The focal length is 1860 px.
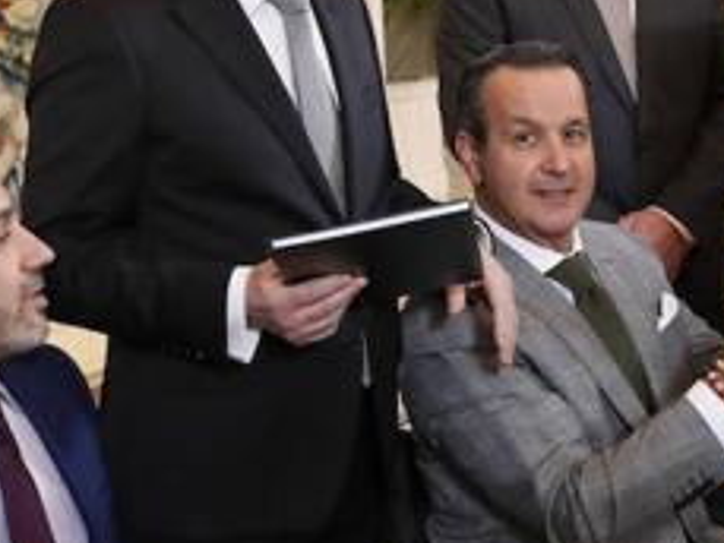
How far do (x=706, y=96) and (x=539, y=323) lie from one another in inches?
49.2

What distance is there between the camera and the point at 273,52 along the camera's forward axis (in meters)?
2.77

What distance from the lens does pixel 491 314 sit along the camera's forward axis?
104 inches

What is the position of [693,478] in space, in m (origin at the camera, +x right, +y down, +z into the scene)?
(0.46, 0.29, 2.58)

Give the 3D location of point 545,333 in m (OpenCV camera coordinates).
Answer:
(0.27, 0.09, 2.73)

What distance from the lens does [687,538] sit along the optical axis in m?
2.92

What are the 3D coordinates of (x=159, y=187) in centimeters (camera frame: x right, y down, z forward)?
(-29, -12, 267)

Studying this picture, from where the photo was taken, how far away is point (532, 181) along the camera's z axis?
2815mm

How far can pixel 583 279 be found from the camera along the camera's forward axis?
9.33ft

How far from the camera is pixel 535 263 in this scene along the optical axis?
283cm

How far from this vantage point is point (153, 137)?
2.65 m

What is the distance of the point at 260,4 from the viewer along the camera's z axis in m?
2.74

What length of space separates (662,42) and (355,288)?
4.90 feet

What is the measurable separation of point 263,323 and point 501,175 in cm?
51

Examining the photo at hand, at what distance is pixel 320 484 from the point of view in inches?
106

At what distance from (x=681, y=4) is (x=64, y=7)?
1.54 metres

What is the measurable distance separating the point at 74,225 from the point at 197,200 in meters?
0.18

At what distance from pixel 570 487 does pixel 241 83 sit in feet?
2.40
